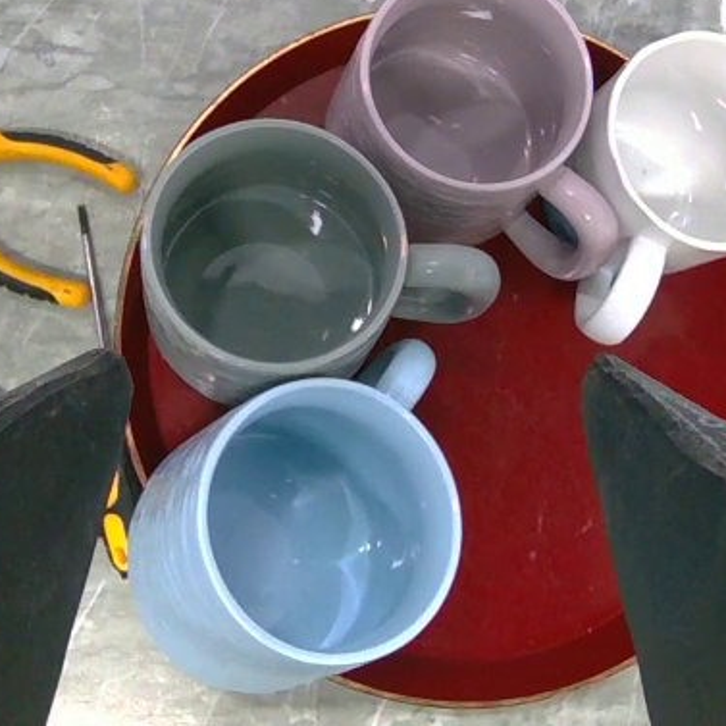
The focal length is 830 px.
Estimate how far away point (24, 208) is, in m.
0.362
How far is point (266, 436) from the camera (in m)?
0.338
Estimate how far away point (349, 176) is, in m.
0.305
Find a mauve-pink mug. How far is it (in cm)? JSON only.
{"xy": [463, 91], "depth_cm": 39.0}
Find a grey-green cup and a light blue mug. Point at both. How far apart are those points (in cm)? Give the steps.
Grey-green cup: at (282, 264), depth ≈ 36.7 cm
Light blue mug: at (299, 509), depth ≈ 34.3 cm
Difference across the image ≈ 10.1 cm
Depth difference = 36.7 - 34.3 = 2.4 cm
Distance = √(difference across the image² + depth difference²) = √(10.1² + 2.4²) = 10.4 cm
